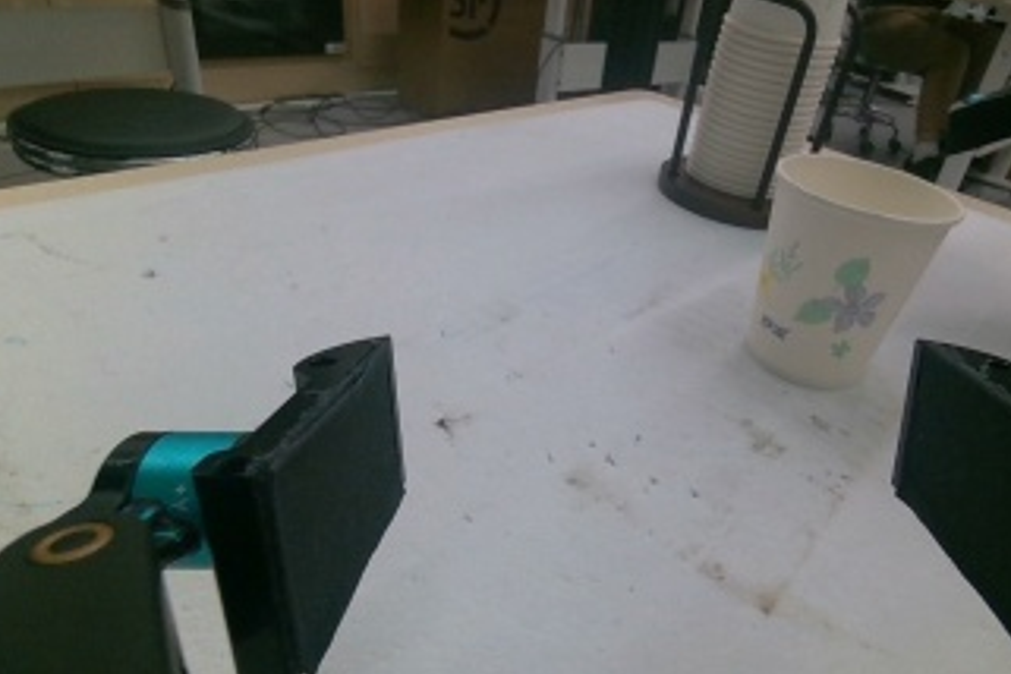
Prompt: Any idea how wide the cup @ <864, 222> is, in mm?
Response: 57

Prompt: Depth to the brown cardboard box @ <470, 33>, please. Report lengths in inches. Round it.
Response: 96

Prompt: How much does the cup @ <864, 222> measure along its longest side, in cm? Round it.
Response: 10

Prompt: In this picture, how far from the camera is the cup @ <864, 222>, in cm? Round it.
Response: 24

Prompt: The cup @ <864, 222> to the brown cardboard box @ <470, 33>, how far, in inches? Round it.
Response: 100

